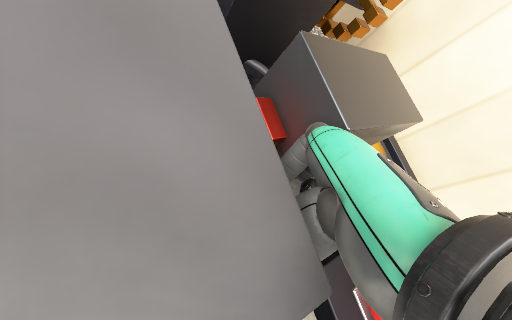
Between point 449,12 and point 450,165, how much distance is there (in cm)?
30.0

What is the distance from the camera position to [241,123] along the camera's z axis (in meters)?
0.083

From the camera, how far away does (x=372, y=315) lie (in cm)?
21.4

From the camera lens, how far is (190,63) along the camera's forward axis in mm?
81

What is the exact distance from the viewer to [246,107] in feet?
0.286

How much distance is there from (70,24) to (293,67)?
0.157 metres

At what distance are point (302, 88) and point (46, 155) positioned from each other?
17.0 centimetres

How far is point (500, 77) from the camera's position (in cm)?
40.1

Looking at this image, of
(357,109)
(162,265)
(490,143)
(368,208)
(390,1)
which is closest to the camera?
(162,265)

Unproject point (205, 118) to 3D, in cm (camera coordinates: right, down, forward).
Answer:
(-1.7, -1.4, 7.6)

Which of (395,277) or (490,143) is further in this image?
(490,143)

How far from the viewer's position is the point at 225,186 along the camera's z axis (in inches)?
2.74

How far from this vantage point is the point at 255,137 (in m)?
0.084

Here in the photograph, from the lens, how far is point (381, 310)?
0.070m

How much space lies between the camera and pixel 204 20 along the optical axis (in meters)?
0.094

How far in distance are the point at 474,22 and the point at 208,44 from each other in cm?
56.8

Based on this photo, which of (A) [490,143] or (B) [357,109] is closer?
(B) [357,109]

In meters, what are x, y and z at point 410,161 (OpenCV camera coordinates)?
(0.360, 0.003, 0.531)

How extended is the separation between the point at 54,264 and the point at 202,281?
30 millimetres

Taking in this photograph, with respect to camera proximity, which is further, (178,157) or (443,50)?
(443,50)

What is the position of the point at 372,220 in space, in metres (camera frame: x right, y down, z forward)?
(0.038, 0.020, 0.075)

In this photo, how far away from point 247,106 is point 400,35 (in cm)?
59.2

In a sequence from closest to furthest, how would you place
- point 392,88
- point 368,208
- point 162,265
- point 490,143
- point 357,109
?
point 162,265
point 368,208
point 357,109
point 392,88
point 490,143
